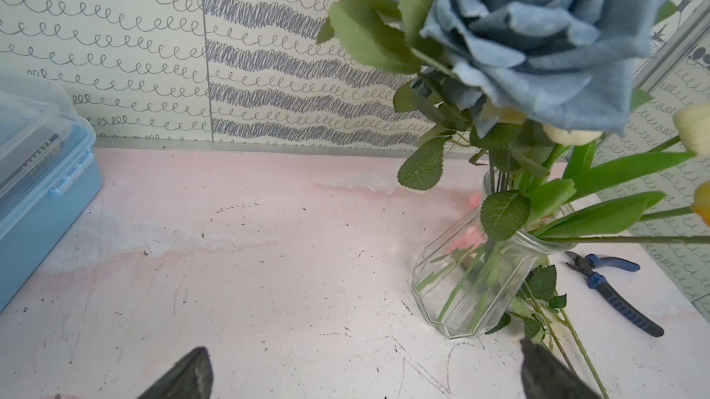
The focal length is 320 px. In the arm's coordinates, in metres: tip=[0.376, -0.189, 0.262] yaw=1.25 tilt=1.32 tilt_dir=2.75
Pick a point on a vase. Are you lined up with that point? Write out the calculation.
Vase: at (472, 272)
Where the gripper would land if it went straight down: below the picture
Offset right in the picture ≈ 0.150 m
Offset up in the picture ≈ 0.148 m
Picture right, in the arm's axes = (cos(yaw), sin(yaw)) = (cos(1.25), sin(1.25)) = (0.315, 0.949)
Picture up, in the arm's axes = (-sin(yaw), cos(yaw)) = (-0.949, 0.315)
Move = offset right · picture right + offset up · picture up = 0.150 · (0.315, 0.949) + 0.148 · (-0.949, 0.315) = (-0.093, 0.189) m
Goal = tip + move = (0.376, -0.189) + (-0.093, 0.189) = (0.283, 0.000) m
Length of the move = √((-0.093)² + 0.189²) = 0.211 m
Lined up (within 0.02 m)? 0.211 ≥ 0.02, so no
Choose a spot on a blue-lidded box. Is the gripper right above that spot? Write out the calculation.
Blue-lidded box: at (12, 178)
Where the gripper would land if it went straight down: below the picture
Offset right in the picture ≈ -0.274 m
Offset up in the picture ≈ 0.169 m
Picture right, in the arm's axes = (cos(yaw), sin(yaw)) = (cos(1.25), sin(1.25)) = (0.315, 0.949)
Picture up, in the arm's axes = (-sin(yaw), cos(yaw)) = (-0.949, 0.315)
Move = offset right · picture right + offset up · picture up = -0.274 · (0.315, 0.949) + 0.169 · (-0.949, 0.315) = (-0.247, -0.207) m
Goal = tip + move = (0.376, -0.189) + (-0.247, -0.207) = (0.129, -0.396) m
Length of the move = √((-0.247)² + (-0.207)²) = 0.322 m
Lined up (within 0.02 m)? 0.322 ≥ 0.02, so no
